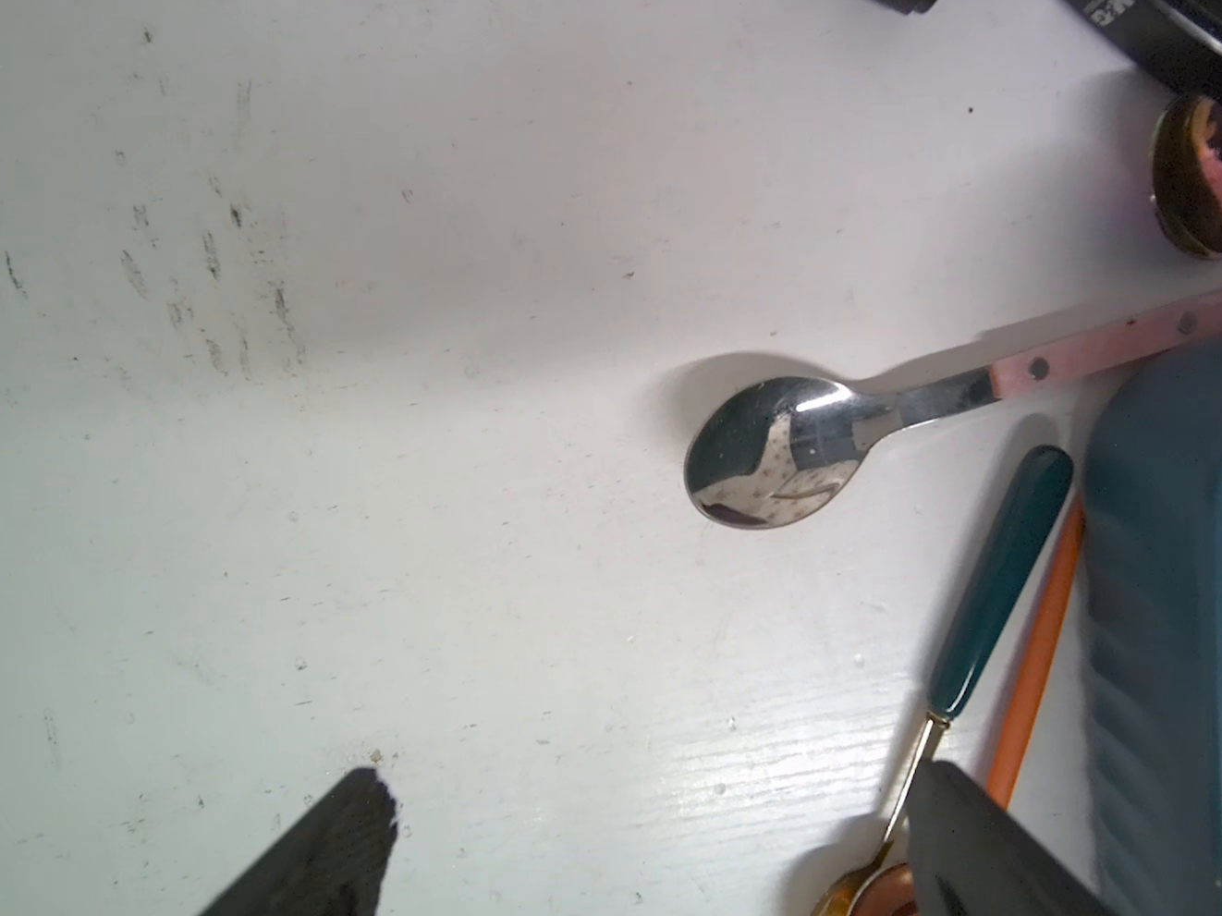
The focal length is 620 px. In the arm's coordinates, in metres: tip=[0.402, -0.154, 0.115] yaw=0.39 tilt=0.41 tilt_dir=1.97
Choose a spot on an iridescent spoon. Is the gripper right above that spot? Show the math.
Iridescent spoon: pixel (1216, 213)
Spot straight below the gripper: (660, 591)
Error right in the image ≈ 0.162 m
Error up in the image ≈ 0.107 m
Image right, in the arm's axes = (cos(yaw), sin(yaw)) = (cos(0.39), sin(0.39)) = (0.925, 0.380)
Image up, in the arm's axes = (-sin(yaw), cos(yaw)) = (-0.380, 0.925)
Move = error right × image right + error up × image up = 0.162 × (0.925, 0.380) + 0.107 × (-0.380, 0.925) = (0.109, 0.161) m
Goal = tip + move = (0.402, -0.154) + (0.109, 0.161) = (0.511, 0.007) m
Distance to move = √(0.109² + 0.161²) = 0.194 m
Lined up (within 0.02 m)? 0.194 ≥ 0.02, so no
